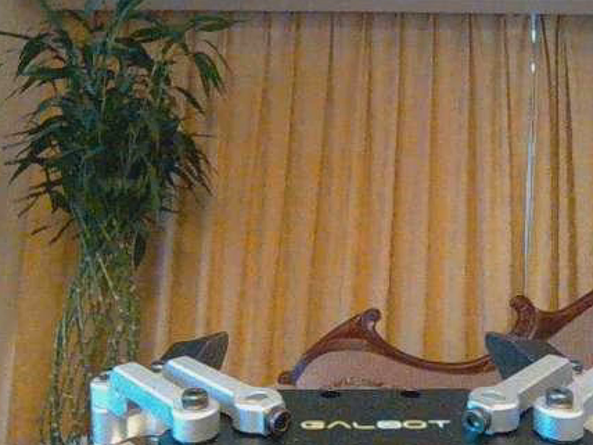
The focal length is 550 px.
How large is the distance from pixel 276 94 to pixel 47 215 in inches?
51.36

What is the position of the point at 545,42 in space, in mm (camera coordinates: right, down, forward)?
(1232, -893, 2603)

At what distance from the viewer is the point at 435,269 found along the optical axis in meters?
2.560

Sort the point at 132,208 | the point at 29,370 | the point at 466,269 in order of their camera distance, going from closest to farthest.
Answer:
the point at 132,208, the point at 466,269, the point at 29,370

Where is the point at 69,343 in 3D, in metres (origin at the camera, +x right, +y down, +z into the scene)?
(-0.869, 0.465, 2.157)

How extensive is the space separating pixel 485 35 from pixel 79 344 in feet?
7.567

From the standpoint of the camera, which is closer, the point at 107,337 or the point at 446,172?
the point at 107,337

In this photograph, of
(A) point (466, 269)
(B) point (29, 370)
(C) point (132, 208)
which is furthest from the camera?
(B) point (29, 370)

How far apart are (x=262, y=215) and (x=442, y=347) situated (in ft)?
3.518

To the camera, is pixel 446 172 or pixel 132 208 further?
pixel 446 172

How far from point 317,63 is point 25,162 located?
1.435 m

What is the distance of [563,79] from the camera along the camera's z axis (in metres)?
2.576

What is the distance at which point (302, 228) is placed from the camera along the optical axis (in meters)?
2.675

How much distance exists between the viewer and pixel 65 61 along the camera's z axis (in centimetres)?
219.6

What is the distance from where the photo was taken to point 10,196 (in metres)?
2.754

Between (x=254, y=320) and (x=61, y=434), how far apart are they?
952mm

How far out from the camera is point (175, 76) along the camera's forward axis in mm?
2815

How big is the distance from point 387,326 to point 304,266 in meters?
0.487

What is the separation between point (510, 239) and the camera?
2495mm

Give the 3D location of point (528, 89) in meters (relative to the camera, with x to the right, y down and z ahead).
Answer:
(1.132, -0.648, 2.573)

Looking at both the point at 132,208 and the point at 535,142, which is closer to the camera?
the point at 132,208

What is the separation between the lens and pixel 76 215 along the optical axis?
207.3cm

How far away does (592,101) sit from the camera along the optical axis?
254.5 centimetres
